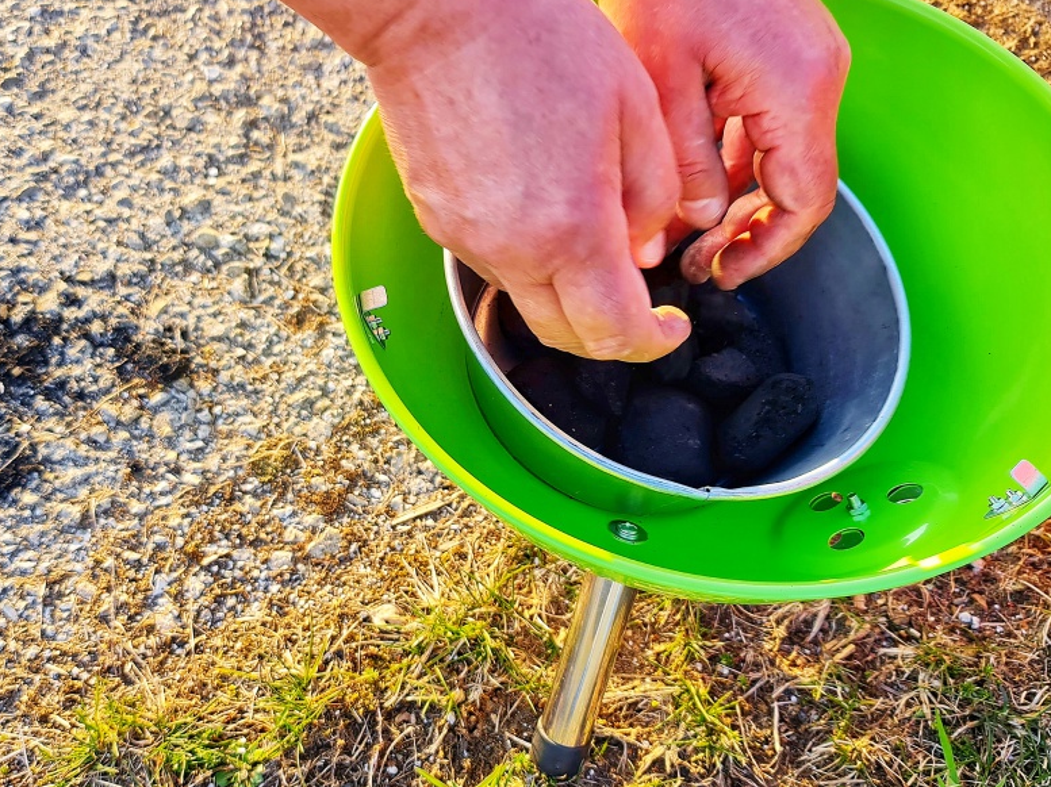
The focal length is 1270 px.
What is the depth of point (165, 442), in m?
0.649
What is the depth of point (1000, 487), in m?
0.495
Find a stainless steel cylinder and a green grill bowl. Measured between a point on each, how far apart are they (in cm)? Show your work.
Stainless steel cylinder: pixel (580, 676), depth ~ 55.3 cm
Green grill bowl: pixel (970, 300), depth ~ 55.3 cm
Offset across the image ~ 23.6 cm
Depth offset = 55.3 - 55.3 = 0.0 cm
Distance = sqrt(offset across the image**2 + depth offset**2) = sqrt(23.6**2 + 0.0**2) = 23.6 cm
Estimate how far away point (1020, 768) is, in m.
0.599
